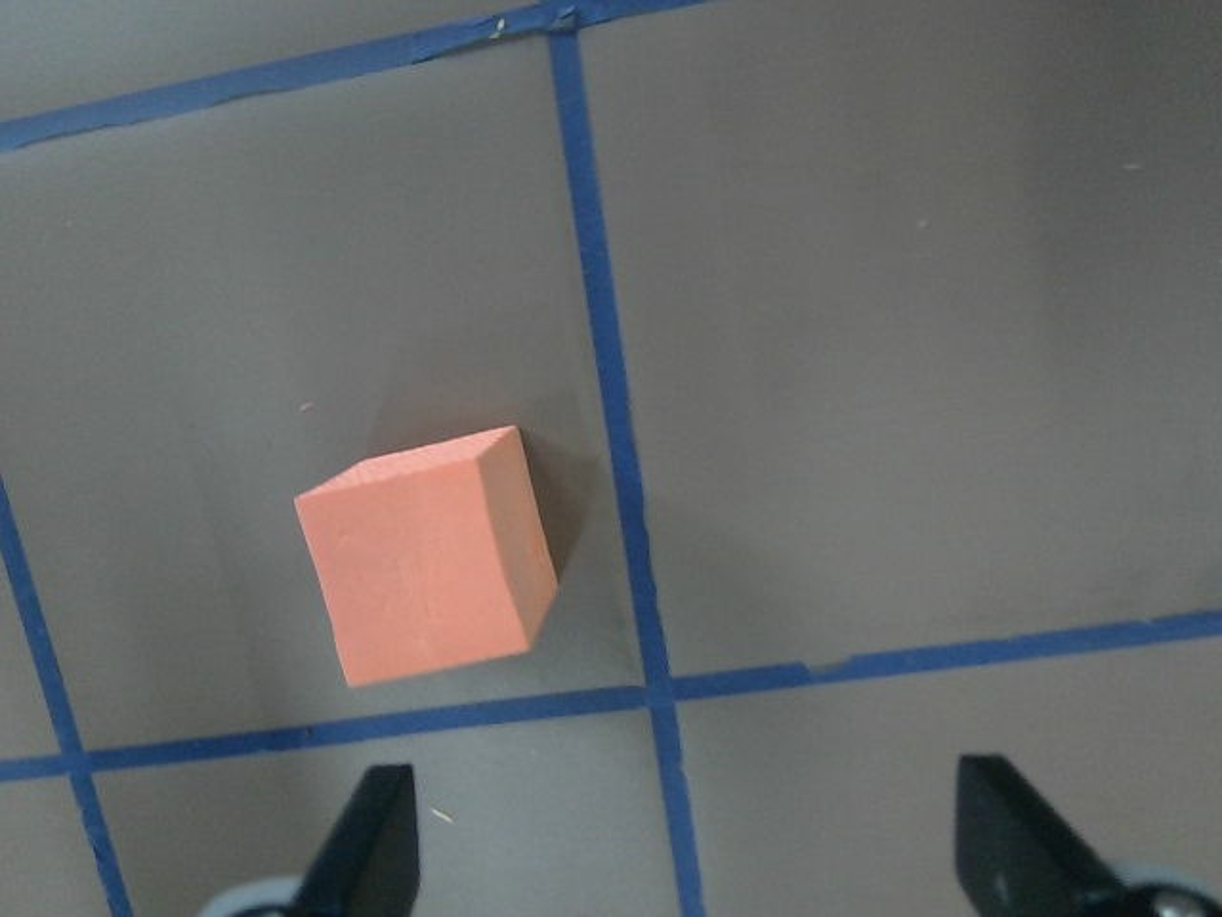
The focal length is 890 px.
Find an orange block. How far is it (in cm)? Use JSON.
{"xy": [426, 543], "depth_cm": 29.9}
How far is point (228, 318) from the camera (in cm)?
35.8
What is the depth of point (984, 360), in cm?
33.9
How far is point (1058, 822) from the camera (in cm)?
12.1
